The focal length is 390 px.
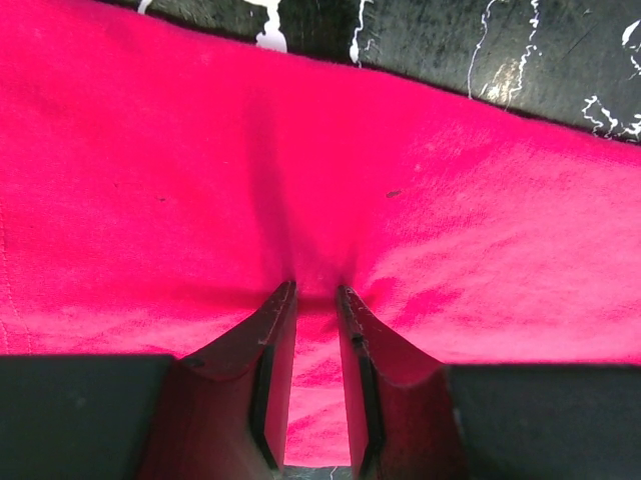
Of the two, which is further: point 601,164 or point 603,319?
point 603,319

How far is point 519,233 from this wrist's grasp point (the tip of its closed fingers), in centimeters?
8.1

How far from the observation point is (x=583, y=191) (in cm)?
14.0

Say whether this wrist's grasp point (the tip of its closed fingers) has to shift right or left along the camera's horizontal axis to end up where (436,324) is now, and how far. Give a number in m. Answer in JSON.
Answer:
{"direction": "right", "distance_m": 0.053}

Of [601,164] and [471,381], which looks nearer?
[471,381]

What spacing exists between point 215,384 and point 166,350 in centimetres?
13.8

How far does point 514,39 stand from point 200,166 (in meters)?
0.100

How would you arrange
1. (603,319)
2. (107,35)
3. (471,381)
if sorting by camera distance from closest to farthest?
(471,381) < (107,35) < (603,319)

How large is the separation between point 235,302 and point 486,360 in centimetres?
12.6

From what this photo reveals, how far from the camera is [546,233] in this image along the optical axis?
5.92 inches

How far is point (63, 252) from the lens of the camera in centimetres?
13.3

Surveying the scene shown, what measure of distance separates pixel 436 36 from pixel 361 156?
4.0 centimetres

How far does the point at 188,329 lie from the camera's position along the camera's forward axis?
0.161 m

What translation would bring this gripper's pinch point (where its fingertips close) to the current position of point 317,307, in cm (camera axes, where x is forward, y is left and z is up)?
(1.3, 0.0, -0.7)

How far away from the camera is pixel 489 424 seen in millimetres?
30

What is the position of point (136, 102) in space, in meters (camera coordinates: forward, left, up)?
(0.109, 0.052, 0.040)

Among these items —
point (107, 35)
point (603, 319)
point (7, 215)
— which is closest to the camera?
point (107, 35)

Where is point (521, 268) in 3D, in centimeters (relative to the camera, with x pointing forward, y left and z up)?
(16.0, -8.2, -1.0)

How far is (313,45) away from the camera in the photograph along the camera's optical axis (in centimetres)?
10.6

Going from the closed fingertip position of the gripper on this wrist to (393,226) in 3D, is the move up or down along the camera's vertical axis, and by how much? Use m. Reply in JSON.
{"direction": "up", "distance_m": 0.026}

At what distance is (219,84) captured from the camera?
109mm

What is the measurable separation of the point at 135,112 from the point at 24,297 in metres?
0.086

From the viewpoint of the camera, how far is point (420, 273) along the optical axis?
0.156 metres

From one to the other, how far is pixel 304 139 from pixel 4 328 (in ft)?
0.447

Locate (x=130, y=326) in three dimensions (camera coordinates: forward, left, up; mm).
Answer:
(155, 76, -33)

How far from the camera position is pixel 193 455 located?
44 millimetres

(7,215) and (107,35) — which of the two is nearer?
(107,35)
